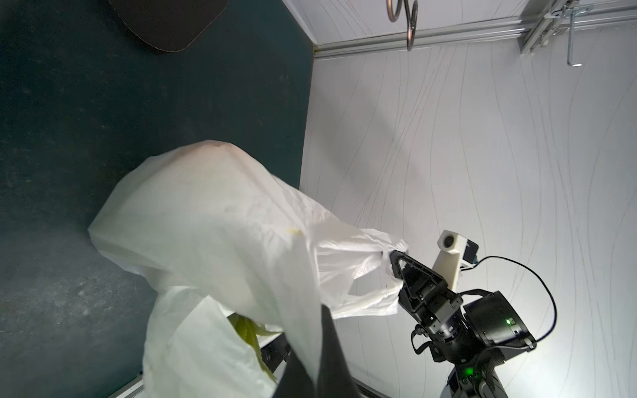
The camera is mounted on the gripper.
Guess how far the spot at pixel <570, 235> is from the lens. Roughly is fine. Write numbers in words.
twenty inches
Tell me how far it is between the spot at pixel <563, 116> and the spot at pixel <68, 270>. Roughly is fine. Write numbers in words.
thirty-seven inches
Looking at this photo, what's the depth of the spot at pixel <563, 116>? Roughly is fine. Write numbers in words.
twenty inches
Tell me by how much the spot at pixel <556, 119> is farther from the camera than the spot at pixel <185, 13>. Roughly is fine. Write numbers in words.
eight inches
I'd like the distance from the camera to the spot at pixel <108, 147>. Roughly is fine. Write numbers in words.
eleven inches
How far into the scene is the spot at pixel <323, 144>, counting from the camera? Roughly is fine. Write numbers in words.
thirty inches
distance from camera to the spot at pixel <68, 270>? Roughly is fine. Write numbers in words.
ten inches
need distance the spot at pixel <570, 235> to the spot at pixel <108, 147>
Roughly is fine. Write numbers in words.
thirty-five inches
